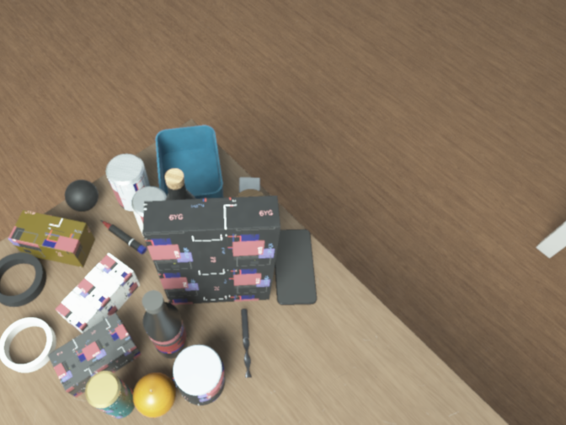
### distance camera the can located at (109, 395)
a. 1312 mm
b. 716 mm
b. 716 mm

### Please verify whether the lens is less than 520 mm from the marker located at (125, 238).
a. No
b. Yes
a. No

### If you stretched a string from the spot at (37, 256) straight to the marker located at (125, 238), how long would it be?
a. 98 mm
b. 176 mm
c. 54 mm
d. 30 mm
b. 176 mm

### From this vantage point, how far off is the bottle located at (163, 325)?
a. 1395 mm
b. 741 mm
b. 741 mm

